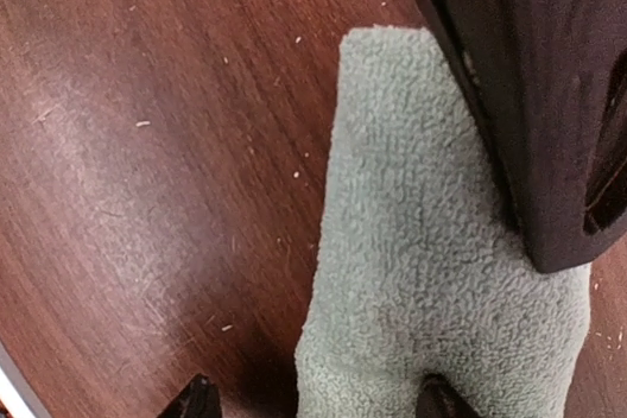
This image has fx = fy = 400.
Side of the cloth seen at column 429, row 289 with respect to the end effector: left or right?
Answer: Right
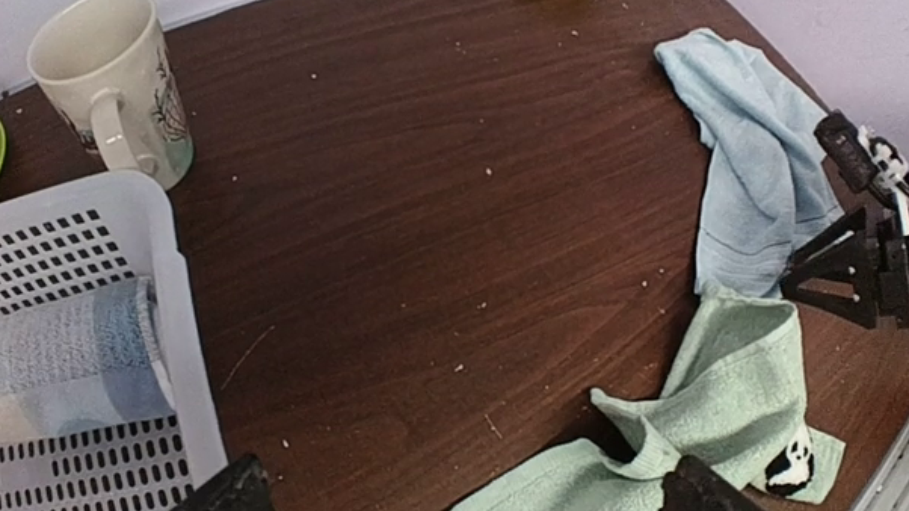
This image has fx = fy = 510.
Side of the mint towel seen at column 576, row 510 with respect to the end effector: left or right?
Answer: Right
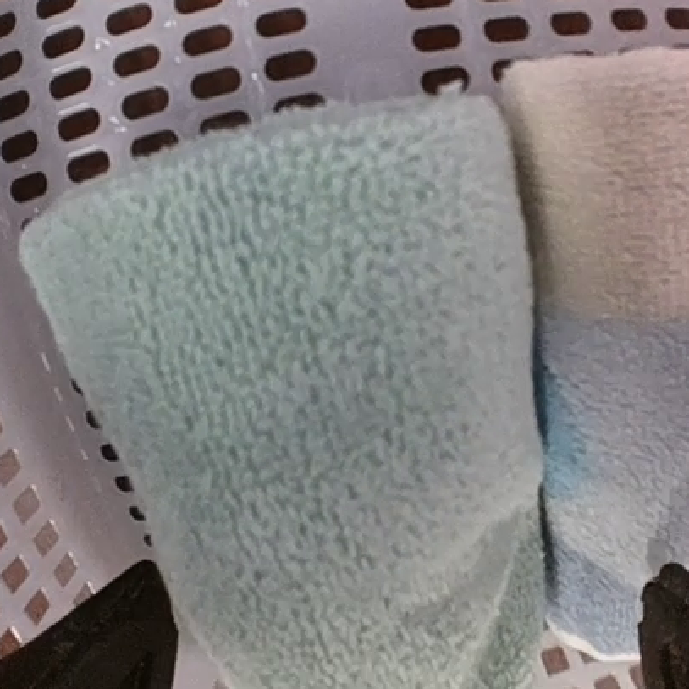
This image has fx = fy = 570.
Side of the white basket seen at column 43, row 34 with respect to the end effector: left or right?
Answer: Left
